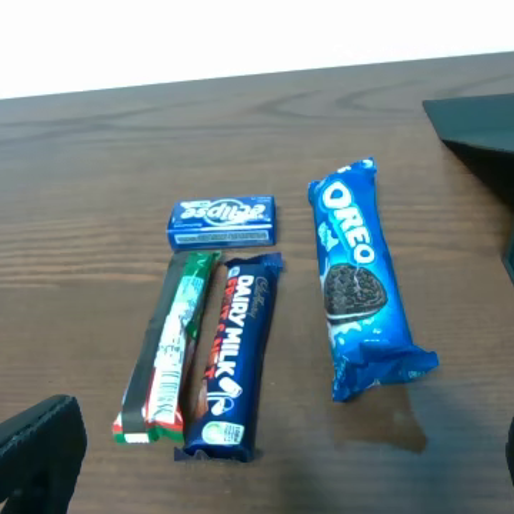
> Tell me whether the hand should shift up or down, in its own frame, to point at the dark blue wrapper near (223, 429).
down
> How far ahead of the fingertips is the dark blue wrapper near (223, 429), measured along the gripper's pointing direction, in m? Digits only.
0.095
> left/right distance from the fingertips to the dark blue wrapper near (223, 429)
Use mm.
33 to the left
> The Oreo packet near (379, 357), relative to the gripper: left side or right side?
right
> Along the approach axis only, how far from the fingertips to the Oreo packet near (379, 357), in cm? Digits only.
11.4
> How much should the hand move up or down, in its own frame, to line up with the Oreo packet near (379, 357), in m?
0.073 down
